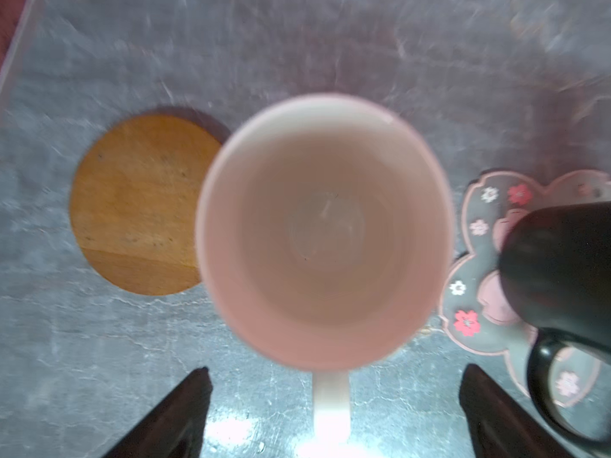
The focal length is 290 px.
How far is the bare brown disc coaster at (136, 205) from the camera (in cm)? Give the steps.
True size ≈ 10.8 cm
Edges: (127, 290), (154, 114)
Size in the image = √((154 − 127)² + (290 − 114)²) = 178 px
Distance = focal length × true size / size in the image = 290 × 10.8 / 178 = 17.6 cm
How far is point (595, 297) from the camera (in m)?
0.13
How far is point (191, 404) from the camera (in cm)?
8.3
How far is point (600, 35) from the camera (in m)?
0.21
